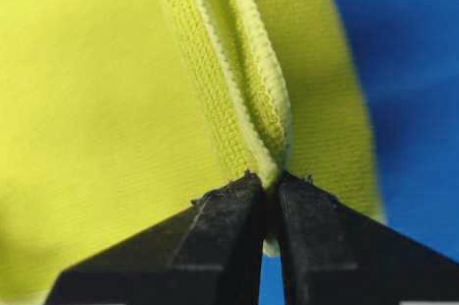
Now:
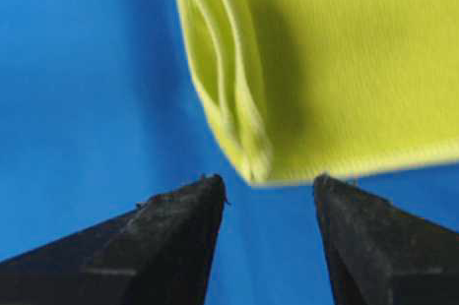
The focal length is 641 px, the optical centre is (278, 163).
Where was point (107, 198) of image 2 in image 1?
out of view
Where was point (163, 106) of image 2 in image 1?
out of view
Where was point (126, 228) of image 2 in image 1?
on the gripper
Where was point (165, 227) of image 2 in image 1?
on the gripper
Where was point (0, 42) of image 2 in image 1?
out of view
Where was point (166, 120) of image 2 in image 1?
out of view
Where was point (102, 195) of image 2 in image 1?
out of view
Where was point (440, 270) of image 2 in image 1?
on the gripper
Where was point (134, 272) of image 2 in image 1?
on the gripper
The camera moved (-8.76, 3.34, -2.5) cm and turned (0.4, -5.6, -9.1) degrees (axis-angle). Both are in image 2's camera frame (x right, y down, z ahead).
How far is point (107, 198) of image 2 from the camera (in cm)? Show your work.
In image 1: out of view, so can't triangulate
Depth ≈ 29.2 cm
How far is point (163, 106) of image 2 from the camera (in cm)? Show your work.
In image 1: out of view, so can't triangulate
Depth ≈ 29.5 cm
